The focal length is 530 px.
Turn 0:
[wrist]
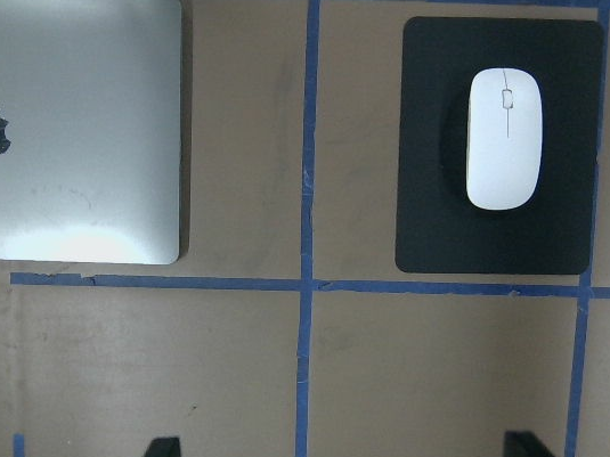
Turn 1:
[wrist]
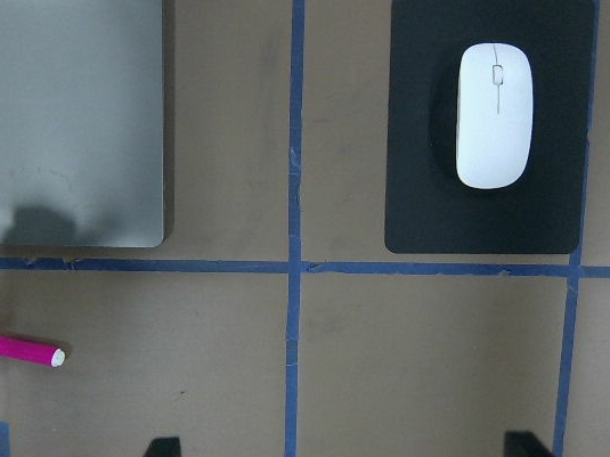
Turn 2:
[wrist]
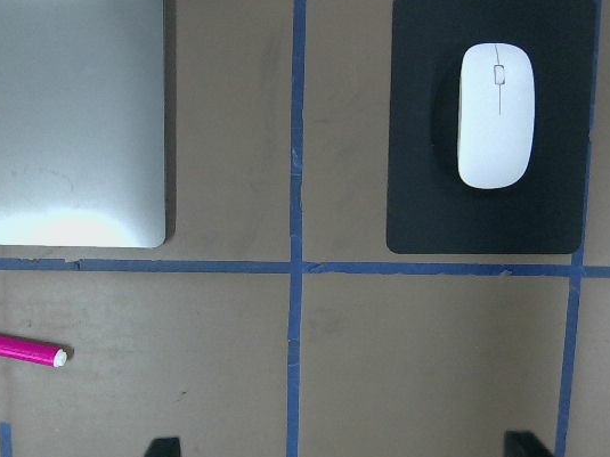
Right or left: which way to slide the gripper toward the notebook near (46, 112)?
left

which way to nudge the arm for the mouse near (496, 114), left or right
right

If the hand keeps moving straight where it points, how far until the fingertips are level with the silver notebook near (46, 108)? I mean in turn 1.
10.6 in

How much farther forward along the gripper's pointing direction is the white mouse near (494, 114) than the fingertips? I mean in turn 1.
10.2 in

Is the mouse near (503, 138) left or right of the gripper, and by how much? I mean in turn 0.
right by 5.7 in

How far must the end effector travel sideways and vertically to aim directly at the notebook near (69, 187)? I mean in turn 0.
left by 7.9 in, then up by 3.2 in

